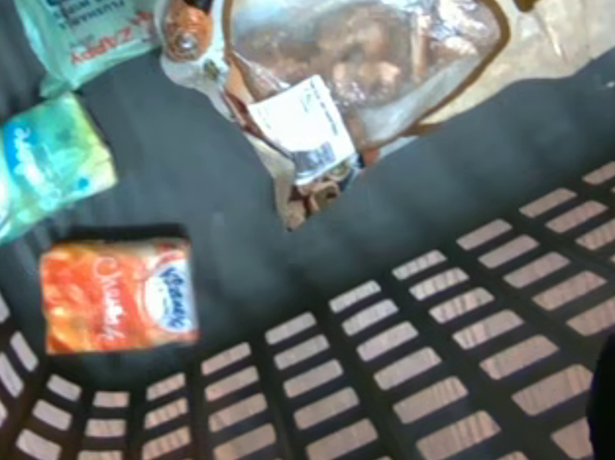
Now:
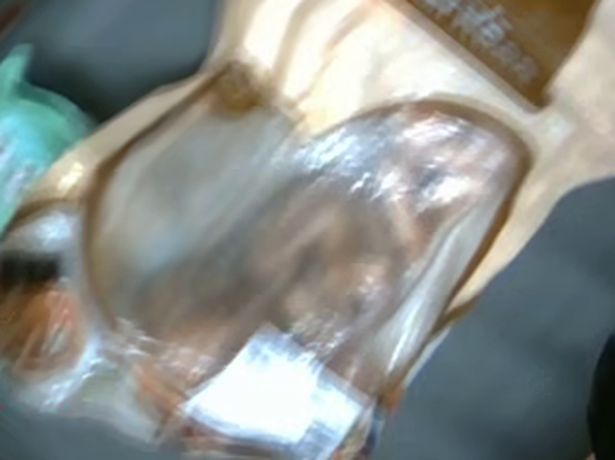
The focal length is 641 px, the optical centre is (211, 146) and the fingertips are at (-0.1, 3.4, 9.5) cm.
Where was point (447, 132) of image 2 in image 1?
[465, 5]
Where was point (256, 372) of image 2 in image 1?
[302, 102]
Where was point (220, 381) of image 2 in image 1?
[279, 98]
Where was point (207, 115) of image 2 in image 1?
out of view
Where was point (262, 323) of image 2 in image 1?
[315, 74]
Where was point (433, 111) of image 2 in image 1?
out of view
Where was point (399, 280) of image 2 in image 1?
[402, 84]
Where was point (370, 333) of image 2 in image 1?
[374, 108]
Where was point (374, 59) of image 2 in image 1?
out of view
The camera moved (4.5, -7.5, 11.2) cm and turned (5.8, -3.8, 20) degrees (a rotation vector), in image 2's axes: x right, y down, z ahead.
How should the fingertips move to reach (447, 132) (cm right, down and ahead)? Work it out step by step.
Same point in image 1: (465, 5)
Lens distortion: small
With the camera's turn undone = (465, 5) rotated by (-5.8, 3.8, -20) degrees = (455, -17)
Disparity in y = -17 - 132 = -149 px
Pixels from centre = -17 - 146 = -163 px
Depth = (focal length · move down - pixels from centre · move ahead) / disparity = (641 · (-7.5) - (-163) · 11.2) / (-149) = (-4807.5 - (-1825.6)) / (-149) = -2981.9 / (-149) = 20.0 cm
Right of the camera = (x - centre x) · depth / focal length = (447 - 211) · 20.0 / 641 = 7.4 cm
Down from the camera = (y - centre y) · depth / focal length = (132 - 146) · 20.0 / 641 = -0.4 cm
From the fingertips = (right, down, depth) - fingertips = (7.4, -0.4, 20.0) - (-0.1, 3.4, 9.5) = (7.5, -3.8, 10.5) cm
Between the fingers? no
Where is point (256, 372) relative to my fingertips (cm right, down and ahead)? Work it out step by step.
Same point in image 1: (302, 102)
Lens distortion: small
With the camera's turn undone = (302, 102) rotated by (-5.8, 3.8, -20) degrees = (335, 130)
Disparity in y = 130 - 372 = -242 px
Pixels from centre = 130 - 146 = -16 px
Depth = (focal length · move down - pixels from centre · move ahead) / disparity = (641 · (-7.5) - (-16) · 11.2) / (-242) = (-4807.5 - (-179.2)) / (-242) = -4628.3 / (-242) = 19.1 cm
Right of the camera = (x - centre x) · depth / focal length = (256 - 211) · 19.1 / 641 = 1.3 cm
Down from the camera = (y - centre y) · depth / focal length = (372 - 146) · 19.1 / 641 = 6.7 cm
From the fingertips = (right, down, depth) - fingertips = (1.3, 6.7, 19.1) - (-0.1, 3.4, 9.5) = (1.4, 3.3, 9.6) cm
Between the fingers? no
